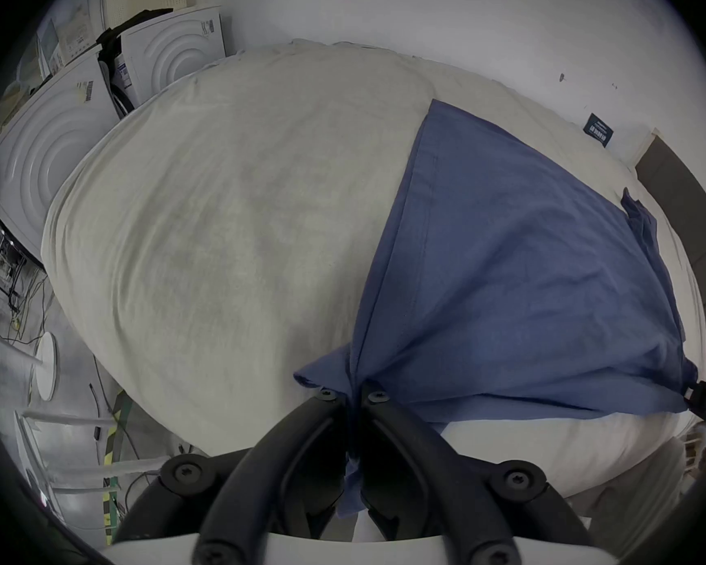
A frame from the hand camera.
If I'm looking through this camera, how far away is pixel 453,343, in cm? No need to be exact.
Around 13 centimetres
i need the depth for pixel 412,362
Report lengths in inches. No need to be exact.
Around 5 inches
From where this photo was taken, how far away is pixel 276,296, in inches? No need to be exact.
Around 5 inches
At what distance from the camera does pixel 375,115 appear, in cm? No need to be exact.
Around 23 centimetres
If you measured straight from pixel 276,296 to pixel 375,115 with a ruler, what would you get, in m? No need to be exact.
Around 0.24 metres
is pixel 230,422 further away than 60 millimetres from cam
Yes
